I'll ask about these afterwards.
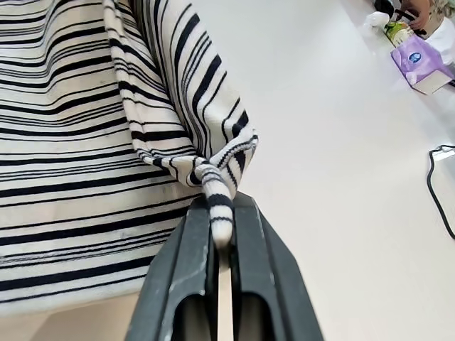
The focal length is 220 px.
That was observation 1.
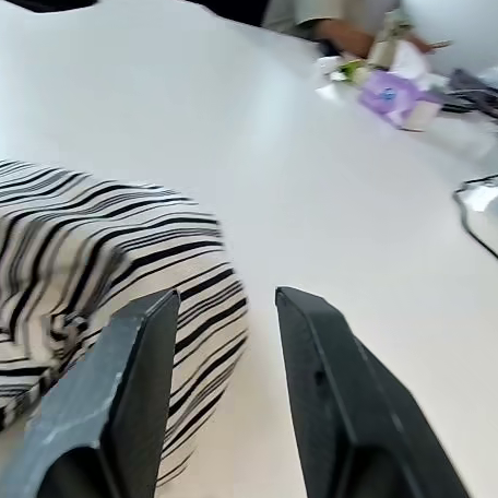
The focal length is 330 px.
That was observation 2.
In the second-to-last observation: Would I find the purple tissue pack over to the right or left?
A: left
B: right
B
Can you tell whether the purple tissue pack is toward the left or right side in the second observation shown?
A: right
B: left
A
